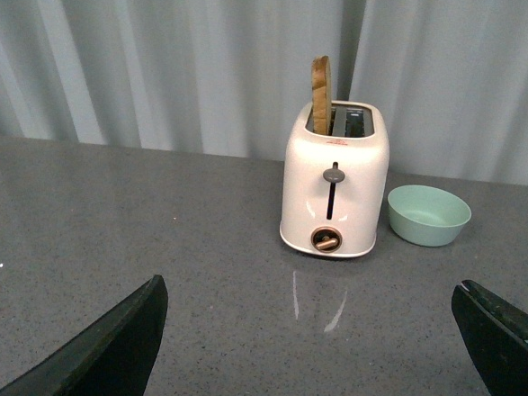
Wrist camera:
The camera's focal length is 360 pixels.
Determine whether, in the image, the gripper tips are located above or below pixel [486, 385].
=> Above.
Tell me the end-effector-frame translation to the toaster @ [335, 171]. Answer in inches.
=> 2.3 in to the right, 3.4 in down, 11.2 in forward.
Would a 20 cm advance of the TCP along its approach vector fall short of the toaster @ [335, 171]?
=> Yes.
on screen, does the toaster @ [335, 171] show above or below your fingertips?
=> Above.
